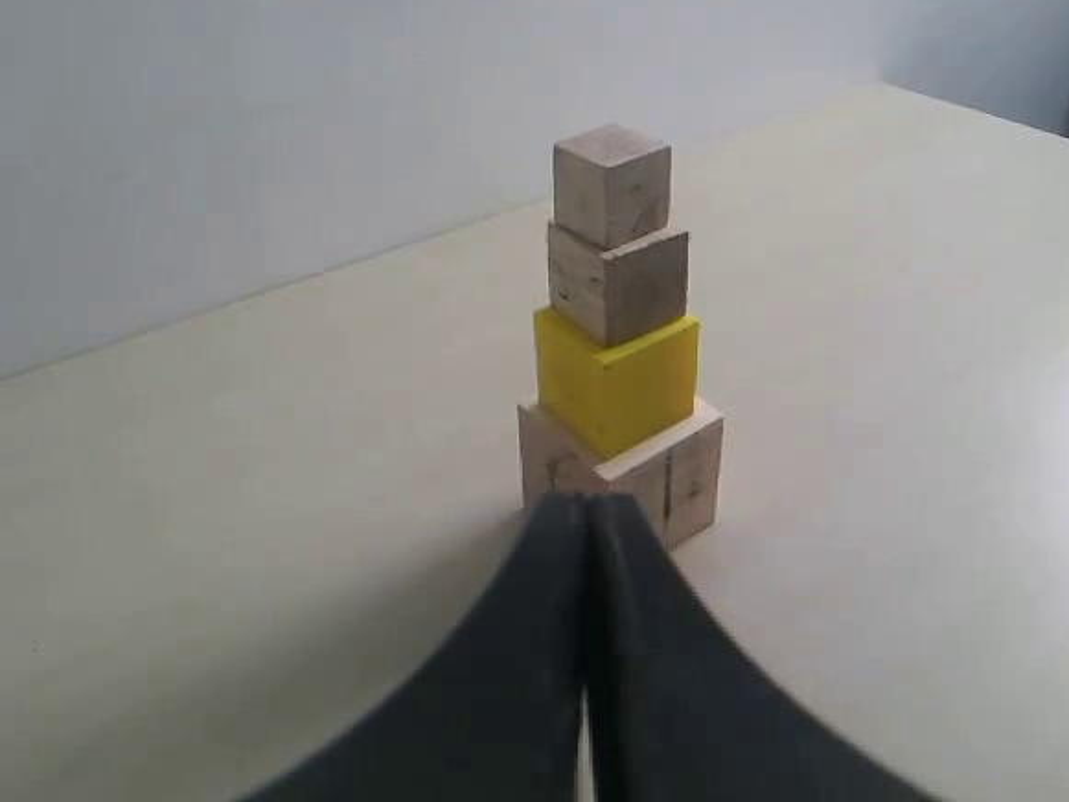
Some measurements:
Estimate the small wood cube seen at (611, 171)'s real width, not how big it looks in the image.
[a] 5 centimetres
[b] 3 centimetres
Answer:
a
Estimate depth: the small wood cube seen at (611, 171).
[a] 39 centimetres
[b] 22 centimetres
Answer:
a
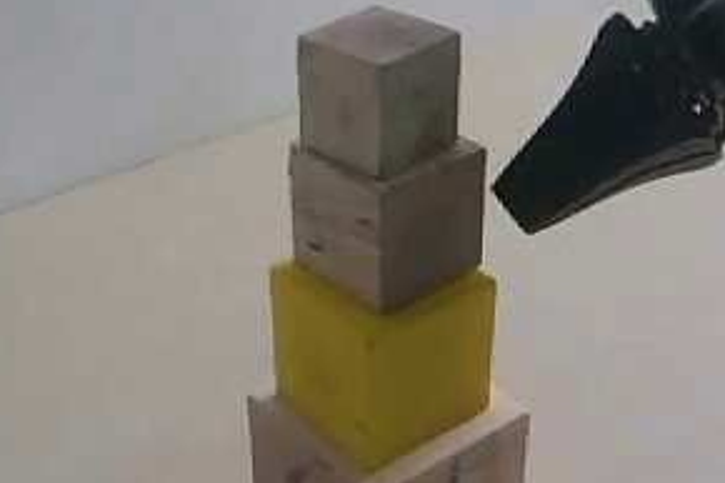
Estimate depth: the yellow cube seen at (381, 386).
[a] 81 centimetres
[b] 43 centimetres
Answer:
b
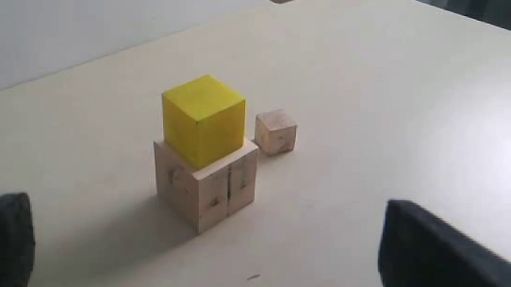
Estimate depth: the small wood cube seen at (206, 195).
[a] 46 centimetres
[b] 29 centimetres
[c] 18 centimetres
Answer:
a
